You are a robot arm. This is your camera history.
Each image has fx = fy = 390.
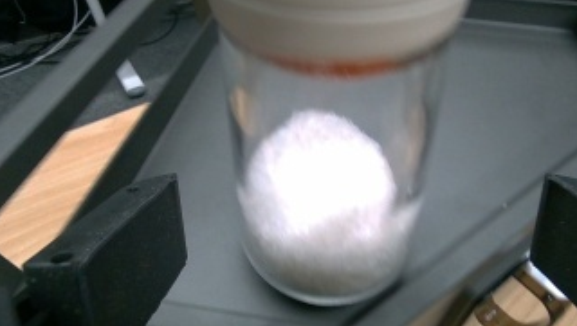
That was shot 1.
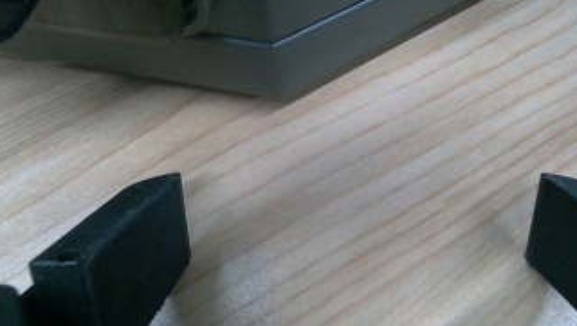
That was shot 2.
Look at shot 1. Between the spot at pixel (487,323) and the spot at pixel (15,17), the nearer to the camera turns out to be the spot at pixel (487,323).
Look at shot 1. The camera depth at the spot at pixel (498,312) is 0.7 ft.
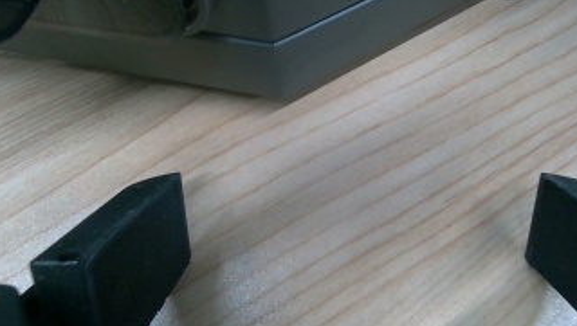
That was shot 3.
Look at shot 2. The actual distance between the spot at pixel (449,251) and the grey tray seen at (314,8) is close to 0.2 ft.
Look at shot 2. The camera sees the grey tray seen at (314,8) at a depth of 0.3 ft.
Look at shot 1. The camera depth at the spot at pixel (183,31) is 7.4 ft.
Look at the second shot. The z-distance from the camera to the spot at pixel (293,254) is 0.3 ft.
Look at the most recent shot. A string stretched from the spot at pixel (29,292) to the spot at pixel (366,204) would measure 0.2 ft.
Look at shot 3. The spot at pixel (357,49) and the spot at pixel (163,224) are 0.2 ft apart.
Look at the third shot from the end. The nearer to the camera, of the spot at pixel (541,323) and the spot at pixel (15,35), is the spot at pixel (541,323).
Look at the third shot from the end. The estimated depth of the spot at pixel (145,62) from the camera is 6.7 ft.
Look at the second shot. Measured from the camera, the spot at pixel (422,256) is 0.3 ft away.
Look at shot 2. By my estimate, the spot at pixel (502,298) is 0.3 ft from the camera.
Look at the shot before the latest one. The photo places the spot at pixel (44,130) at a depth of 0.4 ft.
